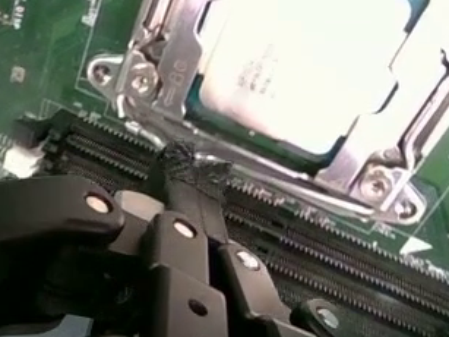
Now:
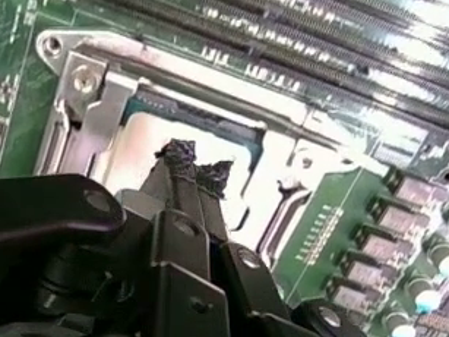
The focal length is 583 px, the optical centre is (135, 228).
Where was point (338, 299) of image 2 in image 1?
out of view
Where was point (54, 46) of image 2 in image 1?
out of view
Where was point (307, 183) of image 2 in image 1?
out of view
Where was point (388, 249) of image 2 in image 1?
out of view
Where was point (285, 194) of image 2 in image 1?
out of view
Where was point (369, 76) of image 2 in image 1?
out of view
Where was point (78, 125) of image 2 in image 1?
out of view
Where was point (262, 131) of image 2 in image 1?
out of view
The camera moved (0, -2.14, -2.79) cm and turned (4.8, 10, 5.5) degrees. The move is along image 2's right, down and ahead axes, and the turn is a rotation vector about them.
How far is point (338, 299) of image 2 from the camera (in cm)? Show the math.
Match in image 1: out of view, so can't triangulate
Depth by eye ~ 19.1 cm
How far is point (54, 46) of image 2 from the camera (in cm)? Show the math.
Match in image 1: out of view, so can't triangulate
Depth by eye ~ 16.9 cm
